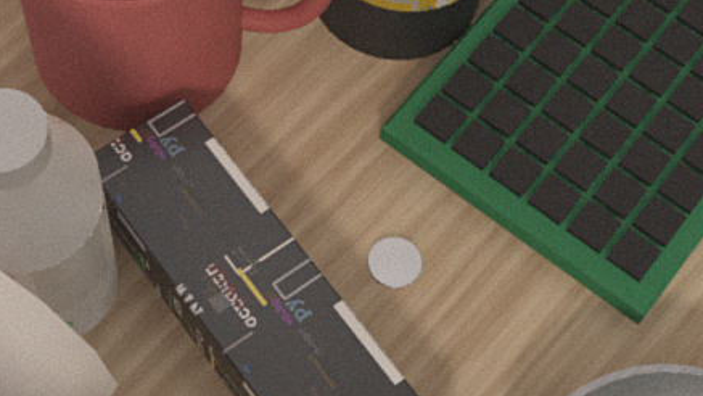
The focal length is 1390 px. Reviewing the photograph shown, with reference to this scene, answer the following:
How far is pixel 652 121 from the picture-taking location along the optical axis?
581mm

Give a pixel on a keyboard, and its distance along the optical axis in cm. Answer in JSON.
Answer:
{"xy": [694, 5], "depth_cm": 60.7}

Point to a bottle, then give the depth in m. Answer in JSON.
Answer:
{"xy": [29, 203], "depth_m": 0.445}

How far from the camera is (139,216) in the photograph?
523 mm

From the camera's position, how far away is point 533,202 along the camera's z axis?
1.842 feet

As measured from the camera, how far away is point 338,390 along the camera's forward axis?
501 millimetres

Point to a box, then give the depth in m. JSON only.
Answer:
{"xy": [274, 329], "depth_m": 0.509}

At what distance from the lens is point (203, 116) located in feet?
1.918

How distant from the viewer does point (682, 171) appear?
0.573 metres
